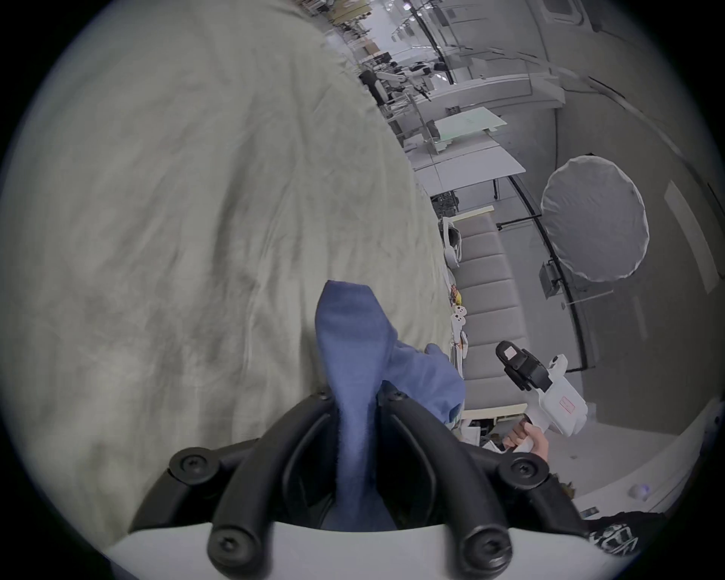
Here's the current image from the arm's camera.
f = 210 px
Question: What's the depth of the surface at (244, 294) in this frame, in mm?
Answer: 143 millimetres.

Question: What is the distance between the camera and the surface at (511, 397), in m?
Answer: 0.724 metres.

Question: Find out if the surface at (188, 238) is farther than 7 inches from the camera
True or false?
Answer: False.

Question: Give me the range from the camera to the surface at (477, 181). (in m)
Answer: 2.312 metres.

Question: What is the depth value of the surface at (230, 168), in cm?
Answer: 13.8 centimetres.

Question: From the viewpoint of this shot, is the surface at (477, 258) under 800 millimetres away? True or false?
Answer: False.

